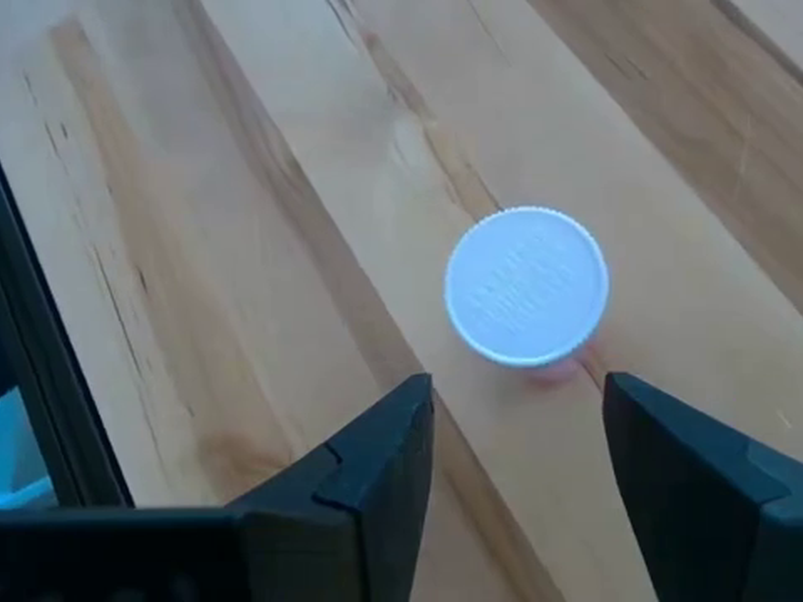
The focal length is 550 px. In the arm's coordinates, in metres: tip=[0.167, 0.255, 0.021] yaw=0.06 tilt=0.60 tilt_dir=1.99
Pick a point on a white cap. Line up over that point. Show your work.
White cap: at (526, 293)
Going straight down, the gripper lands at: (550, 398)
Gap right in the picture: about 0.003 m
Gap up in the picture: about 0.016 m
Picture right, in the arm's axes = (cos(yaw), sin(yaw)) = (cos(0.06), sin(0.06)) = (0.998, 0.060)
Picture up, in the arm's axes = (-sin(yaw), cos(yaw)) = (-0.060, 0.998)
Move = gap right * picture right + gap up * picture up = 0.003 * (0.998, 0.060) + 0.016 * (-0.060, 0.998) = (0.002, 0.016) m
Goal = tip + move = (0.167, 0.255) + (0.002, 0.016) = (0.169, 0.271) m
Distance to move = sqrt(0.002^2 + 0.016^2) = 0.016 m
Lined up before the move (within 0.02 m)? 0.016 < 0.02, so yes
